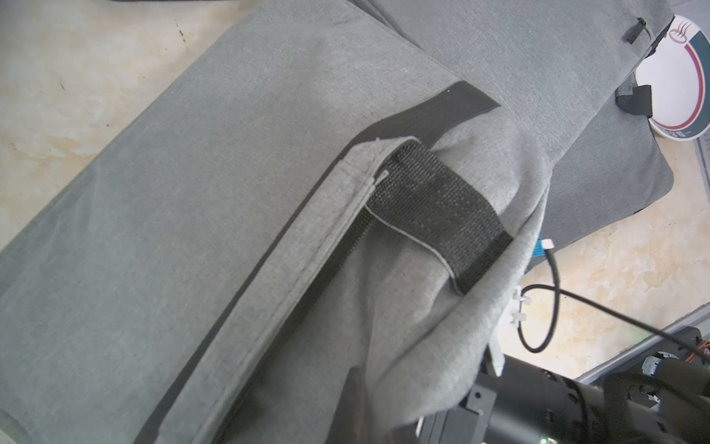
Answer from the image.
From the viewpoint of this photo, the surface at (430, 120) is 117 mm away.
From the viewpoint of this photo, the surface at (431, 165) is 94 mm away.
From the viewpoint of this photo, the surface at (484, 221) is 90 mm away.
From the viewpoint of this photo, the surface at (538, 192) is 107 mm away.
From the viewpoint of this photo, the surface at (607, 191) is 333 mm away.
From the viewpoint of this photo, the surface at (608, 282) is 367 mm away.
